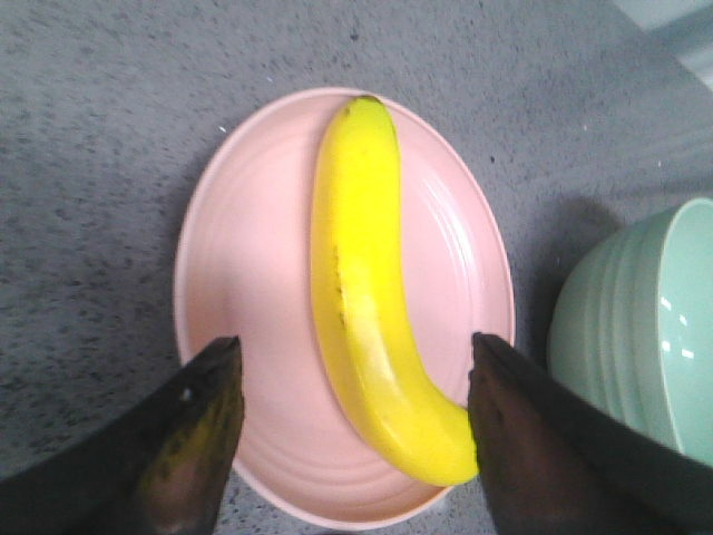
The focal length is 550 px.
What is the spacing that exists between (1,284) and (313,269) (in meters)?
0.114

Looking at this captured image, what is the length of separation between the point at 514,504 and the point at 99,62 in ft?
0.683

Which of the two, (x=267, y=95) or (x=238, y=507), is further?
(x=267, y=95)

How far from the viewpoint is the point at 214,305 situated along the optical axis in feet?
0.688

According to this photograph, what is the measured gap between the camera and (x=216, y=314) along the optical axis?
0.211 meters

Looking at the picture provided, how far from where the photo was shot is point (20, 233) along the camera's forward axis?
187mm

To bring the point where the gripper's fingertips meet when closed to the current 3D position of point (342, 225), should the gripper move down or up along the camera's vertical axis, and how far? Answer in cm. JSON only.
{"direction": "up", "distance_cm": 4.1}

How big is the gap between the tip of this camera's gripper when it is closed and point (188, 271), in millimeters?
105

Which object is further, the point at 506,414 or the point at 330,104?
the point at 330,104

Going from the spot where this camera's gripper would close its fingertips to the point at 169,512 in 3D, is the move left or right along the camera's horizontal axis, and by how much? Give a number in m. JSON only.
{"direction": "left", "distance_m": 0.023}

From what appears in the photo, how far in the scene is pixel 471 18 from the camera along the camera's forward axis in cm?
37.8

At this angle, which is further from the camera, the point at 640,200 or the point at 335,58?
the point at 640,200

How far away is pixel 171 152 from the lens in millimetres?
225

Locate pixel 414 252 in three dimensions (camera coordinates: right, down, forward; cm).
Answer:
(3.2, 0.4, 29.9)

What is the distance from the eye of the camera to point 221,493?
0.316 ft

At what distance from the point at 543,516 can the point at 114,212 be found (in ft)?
0.593

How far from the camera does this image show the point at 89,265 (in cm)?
19.8

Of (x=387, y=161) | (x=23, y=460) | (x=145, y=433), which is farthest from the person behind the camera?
(x=387, y=161)

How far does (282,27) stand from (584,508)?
258 mm

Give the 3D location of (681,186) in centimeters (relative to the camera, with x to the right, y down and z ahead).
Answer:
(33.4, -6.0, 57.2)

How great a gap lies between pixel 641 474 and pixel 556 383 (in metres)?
0.027

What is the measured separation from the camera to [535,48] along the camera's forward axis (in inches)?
16.76

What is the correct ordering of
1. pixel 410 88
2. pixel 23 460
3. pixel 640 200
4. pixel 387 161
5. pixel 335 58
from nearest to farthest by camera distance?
pixel 23 460 → pixel 387 161 → pixel 335 58 → pixel 410 88 → pixel 640 200

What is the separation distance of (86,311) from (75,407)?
0.106 feet

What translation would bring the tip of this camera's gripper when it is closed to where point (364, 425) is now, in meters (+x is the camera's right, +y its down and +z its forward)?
(0.004, 0.044, 0.119)

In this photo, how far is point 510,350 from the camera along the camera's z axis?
10.6cm

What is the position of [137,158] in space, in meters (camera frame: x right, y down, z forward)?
(-0.086, -0.034, 0.216)
